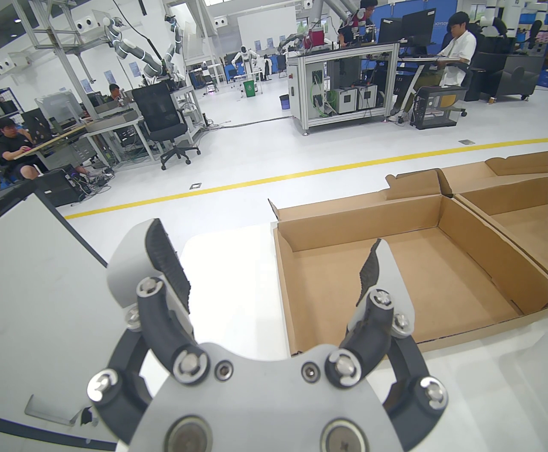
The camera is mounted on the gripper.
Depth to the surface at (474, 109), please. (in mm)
2776mm
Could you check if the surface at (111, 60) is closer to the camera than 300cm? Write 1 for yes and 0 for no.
0
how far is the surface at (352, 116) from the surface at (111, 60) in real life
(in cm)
461.1cm
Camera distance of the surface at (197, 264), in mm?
429mm
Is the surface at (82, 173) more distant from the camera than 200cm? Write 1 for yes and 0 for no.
1
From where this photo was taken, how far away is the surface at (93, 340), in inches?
17.5in
